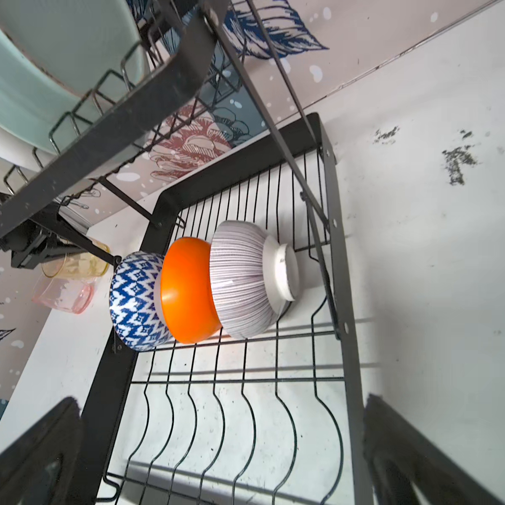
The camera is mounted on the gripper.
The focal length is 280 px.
For this frame, decide whether the end effector is aligned with the orange bowl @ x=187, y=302 to within 2 in. Reply YES or NO. -> NO
How much further along its pointing direction must the tool tip go to reach the level of the orange bowl in inches? -> 6.3 in
